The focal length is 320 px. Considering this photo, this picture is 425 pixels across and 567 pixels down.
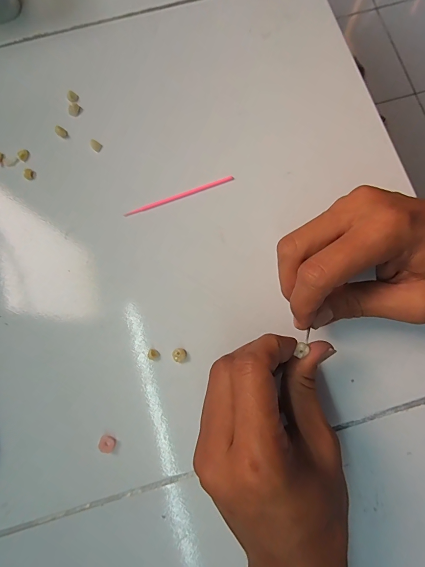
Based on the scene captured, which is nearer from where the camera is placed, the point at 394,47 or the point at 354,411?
the point at 354,411

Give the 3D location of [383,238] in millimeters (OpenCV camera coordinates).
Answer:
(92, -24, 171)

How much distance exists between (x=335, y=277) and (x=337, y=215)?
4.3cm

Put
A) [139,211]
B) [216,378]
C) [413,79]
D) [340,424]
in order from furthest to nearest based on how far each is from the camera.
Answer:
[413,79] → [139,211] → [340,424] → [216,378]

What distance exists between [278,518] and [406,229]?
160mm

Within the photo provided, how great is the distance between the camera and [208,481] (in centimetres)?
16.3

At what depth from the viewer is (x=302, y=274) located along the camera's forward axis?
0.183m

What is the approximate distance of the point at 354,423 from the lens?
0.765ft

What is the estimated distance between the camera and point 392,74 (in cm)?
117.1

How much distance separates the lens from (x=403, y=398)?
0.779 feet

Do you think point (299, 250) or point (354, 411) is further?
point (354, 411)

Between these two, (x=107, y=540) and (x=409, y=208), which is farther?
(x=107, y=540)

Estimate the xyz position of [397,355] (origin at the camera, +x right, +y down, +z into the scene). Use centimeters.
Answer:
(14.1, 5.5, 24.3)

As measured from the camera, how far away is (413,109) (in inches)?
44.84

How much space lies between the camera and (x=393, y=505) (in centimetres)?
22.5

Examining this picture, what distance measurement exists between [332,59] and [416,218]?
8.81 inches

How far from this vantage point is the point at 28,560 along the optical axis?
0.269 m

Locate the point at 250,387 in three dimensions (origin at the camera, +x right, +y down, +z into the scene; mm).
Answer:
(20, 54, 165)

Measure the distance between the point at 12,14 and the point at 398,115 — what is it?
1247mm

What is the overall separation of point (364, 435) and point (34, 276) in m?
0.671

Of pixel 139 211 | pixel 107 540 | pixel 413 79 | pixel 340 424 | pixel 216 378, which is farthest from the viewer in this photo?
pixel 413 79

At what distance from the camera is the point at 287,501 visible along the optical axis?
0.494 ft

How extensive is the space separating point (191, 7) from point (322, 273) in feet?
0.971
